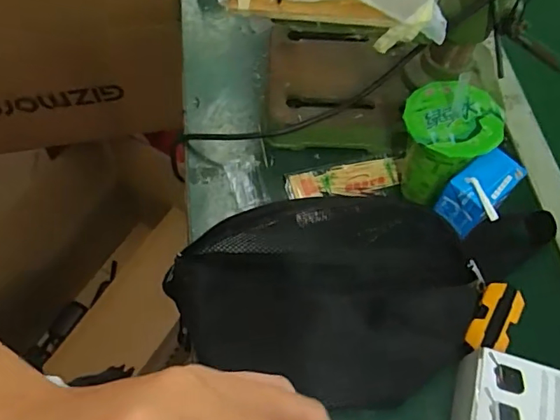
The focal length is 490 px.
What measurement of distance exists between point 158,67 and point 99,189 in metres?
0.439

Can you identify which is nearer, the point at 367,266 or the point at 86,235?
the point at 367,266

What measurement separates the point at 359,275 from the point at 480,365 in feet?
0.446

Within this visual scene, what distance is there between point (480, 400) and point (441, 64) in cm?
36.6

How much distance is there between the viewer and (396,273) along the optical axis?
1.606ft

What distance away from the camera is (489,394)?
1.317 ft

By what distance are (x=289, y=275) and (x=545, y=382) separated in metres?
0.240

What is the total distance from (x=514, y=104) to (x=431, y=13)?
10.12 inches

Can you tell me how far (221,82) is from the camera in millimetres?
644

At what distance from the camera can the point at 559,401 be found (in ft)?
1.307

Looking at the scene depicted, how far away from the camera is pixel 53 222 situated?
3.870 ft

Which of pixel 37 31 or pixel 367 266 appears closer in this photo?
pixel 367 266

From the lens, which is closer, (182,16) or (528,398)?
(528,398)

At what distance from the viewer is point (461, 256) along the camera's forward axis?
1.629 ft

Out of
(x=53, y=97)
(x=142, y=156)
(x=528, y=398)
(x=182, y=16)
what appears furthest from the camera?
(x=142, y=156)

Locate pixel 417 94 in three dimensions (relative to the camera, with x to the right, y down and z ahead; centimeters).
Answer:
(13.2, -11.0, 47.2)

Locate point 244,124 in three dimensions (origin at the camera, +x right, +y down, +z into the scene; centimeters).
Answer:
(-4.4, -10.6, 61.2)

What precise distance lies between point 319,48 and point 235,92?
119 millimetres

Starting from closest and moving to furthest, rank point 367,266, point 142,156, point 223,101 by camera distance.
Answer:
point 367,266, point 223,101, point 142,156

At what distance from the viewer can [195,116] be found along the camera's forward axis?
0.616m

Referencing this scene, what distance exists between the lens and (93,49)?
0.763m

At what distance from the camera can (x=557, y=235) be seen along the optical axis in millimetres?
534

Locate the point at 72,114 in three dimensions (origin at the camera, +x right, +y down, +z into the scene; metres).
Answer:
(-0.362, -0.167, 0.863)
